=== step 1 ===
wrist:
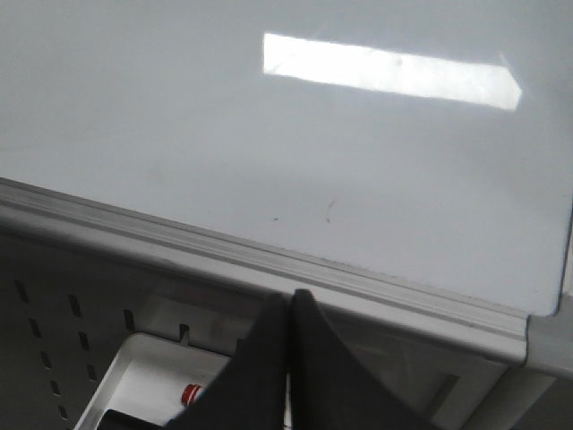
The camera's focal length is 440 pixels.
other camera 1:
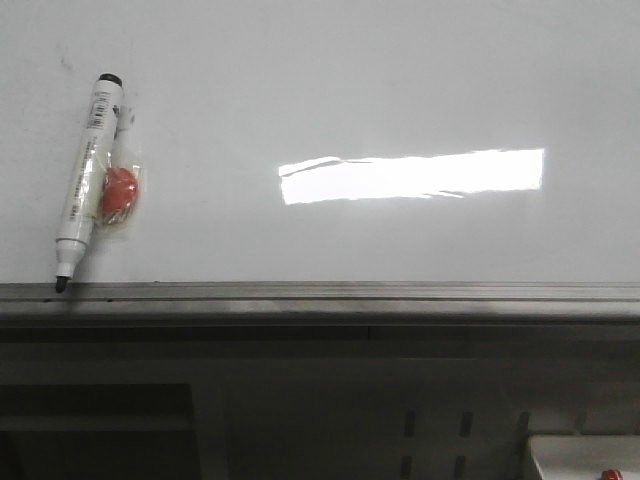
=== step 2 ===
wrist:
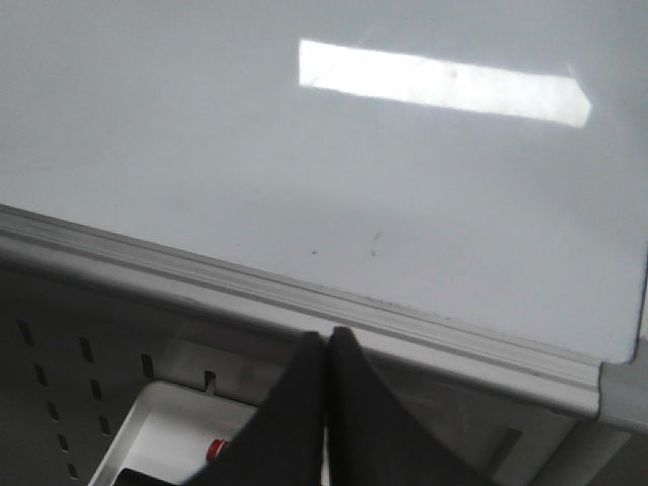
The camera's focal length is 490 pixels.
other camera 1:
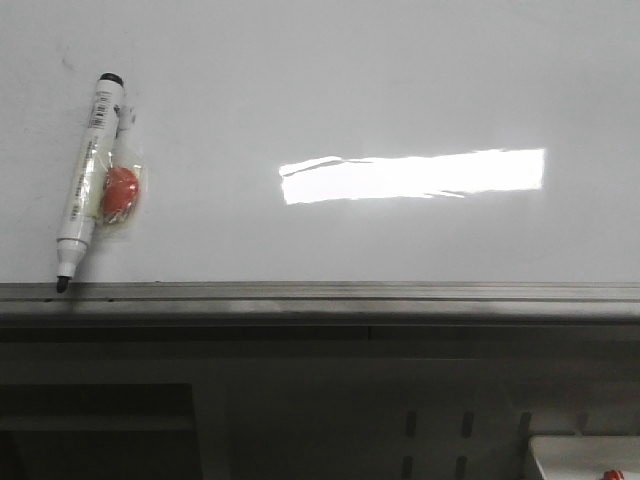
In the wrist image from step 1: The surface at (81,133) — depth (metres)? 0.195 meters
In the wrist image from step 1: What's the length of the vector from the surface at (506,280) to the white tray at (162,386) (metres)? 0.235 meters
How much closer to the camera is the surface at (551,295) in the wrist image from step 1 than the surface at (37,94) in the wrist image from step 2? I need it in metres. 0.028 meters
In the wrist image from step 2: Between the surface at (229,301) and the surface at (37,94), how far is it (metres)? 0.115 meters
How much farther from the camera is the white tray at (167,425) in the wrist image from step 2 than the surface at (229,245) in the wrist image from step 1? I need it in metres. 0.122 meters
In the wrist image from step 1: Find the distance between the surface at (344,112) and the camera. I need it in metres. 0.190 meters
